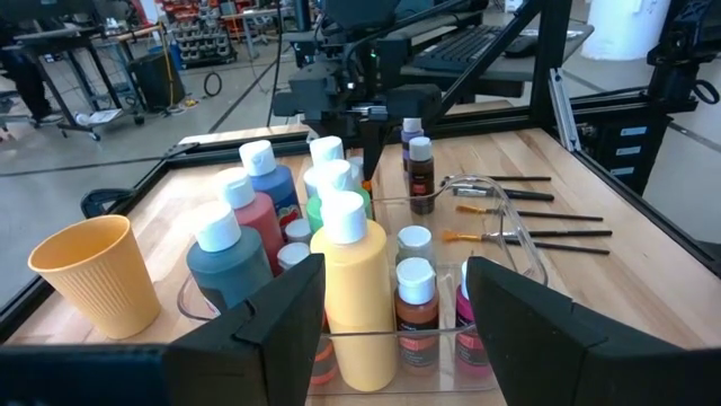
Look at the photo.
Can you say whether moving the gripper left would take it away from the white cap at (414,272)? (yes/no)
Answer: yes
To reach the orange cup, which way would the white cap at (414,272) need to slide across the image, right or left?
Answer: left
Given that the orange cup won't move, must the blue bottle at (272,176) go left or right to reach it?
Answer: left
Could you check if the orange cup is to the left or right of the yellow bottle at (349,238) in this image?
Answer: left
Which vertical direction in the frame gets the blue bottle at (272,176) over to the white cap at (414,272)?
Answer: down
Quick one: in the image, is the orange cup down or up from the blue bottle at (272,176)?
Answer: down
Take the yellow bottle at (349,238) as the reference point: in the frame, is the blue bottle at (272,176) up or down from it?
Answer: up
